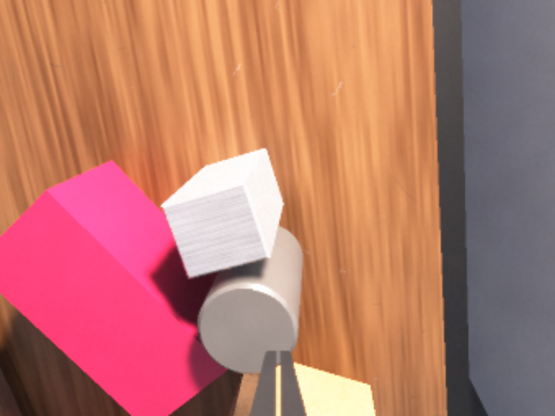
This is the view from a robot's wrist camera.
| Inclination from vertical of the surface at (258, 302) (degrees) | 90 deg |
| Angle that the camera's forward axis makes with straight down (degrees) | 16 deg |
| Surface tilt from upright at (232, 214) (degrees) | 90 deg |
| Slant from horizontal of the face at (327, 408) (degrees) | 90 deg |
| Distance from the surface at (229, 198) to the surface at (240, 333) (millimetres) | 51 millimetres |
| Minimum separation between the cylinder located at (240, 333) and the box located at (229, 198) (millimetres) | 6 millimetres |
